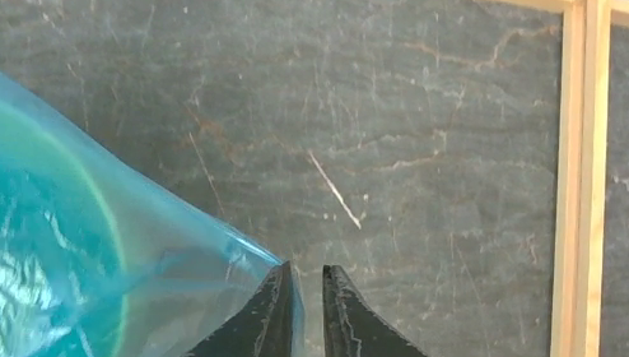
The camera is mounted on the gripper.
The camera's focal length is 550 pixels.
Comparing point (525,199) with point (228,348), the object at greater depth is point (525,199).
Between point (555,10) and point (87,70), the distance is 14.9 in.
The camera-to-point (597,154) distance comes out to 16.5 in.
